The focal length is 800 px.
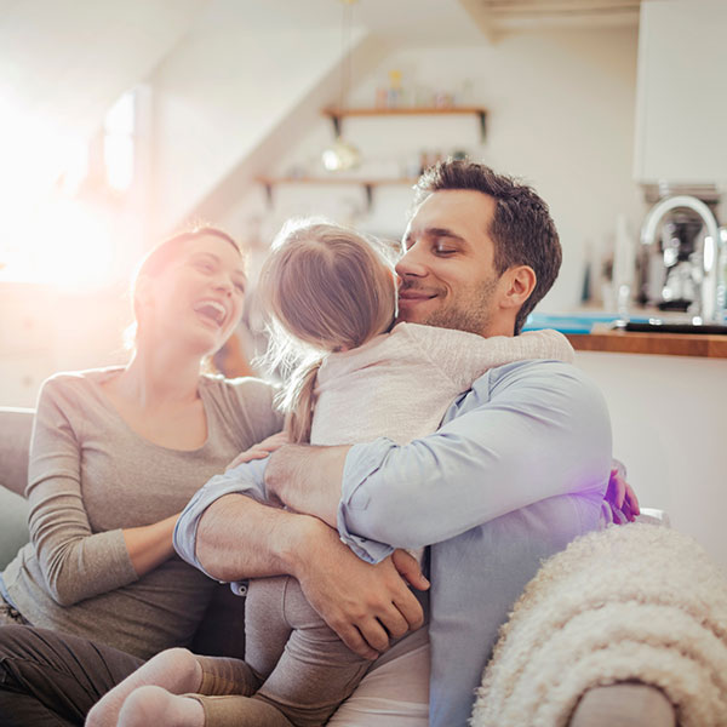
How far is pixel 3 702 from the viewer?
3.77 feet

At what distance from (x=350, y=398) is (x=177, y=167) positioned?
197 inches

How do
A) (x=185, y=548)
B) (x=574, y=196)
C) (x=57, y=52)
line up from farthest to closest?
(x=574, y=196) → (x=57, y=52) → (x=185, y=548)

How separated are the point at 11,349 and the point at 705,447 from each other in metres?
3.06

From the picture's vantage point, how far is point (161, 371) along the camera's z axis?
165 cm

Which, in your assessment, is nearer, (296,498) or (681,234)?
(296,498)

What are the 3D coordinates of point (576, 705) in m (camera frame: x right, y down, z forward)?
(0.22, 0.36, 0.84)

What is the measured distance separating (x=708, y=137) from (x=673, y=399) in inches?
94.8

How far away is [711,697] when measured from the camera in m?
0.83

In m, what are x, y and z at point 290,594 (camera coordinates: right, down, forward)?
(-0.10, 0.31, 1.10)

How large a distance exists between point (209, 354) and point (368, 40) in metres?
4.28

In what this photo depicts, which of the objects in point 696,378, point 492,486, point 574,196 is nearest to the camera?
point 492,486

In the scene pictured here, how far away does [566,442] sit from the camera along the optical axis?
1065mm

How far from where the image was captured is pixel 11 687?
117 cm

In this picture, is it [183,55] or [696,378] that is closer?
[696,378]

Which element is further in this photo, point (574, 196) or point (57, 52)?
point (574, 196)

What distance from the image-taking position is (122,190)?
582cm

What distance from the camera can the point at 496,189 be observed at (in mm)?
1396

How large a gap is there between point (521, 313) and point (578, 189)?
4313 mm

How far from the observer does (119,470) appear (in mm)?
1540

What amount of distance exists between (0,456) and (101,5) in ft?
9.38

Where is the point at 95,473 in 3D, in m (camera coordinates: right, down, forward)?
(-0.51, 0.21, 1.54)

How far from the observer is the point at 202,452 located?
1591 mm
